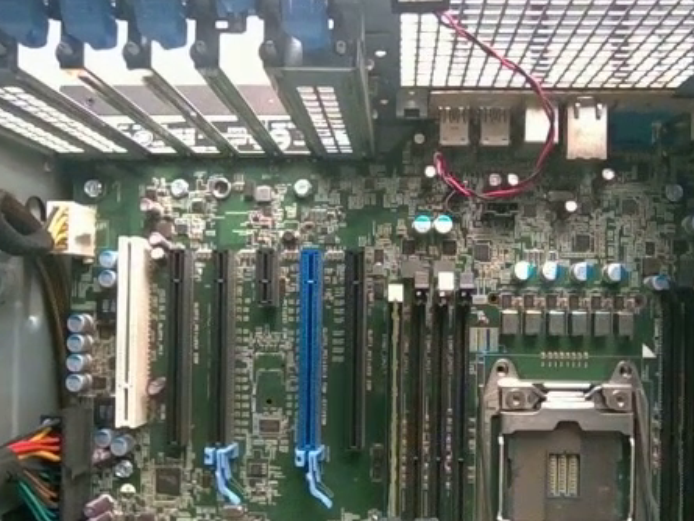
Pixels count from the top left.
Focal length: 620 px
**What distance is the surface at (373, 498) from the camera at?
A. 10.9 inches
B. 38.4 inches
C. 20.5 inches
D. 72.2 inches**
A

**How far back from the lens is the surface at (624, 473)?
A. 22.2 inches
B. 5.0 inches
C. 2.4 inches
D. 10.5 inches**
D

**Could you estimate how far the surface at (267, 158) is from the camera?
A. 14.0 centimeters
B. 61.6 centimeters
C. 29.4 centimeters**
C

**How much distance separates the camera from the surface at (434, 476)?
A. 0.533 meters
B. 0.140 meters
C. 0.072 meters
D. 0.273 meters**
D

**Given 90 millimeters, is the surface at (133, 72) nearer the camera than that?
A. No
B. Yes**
A

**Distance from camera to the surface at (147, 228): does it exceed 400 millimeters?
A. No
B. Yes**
A

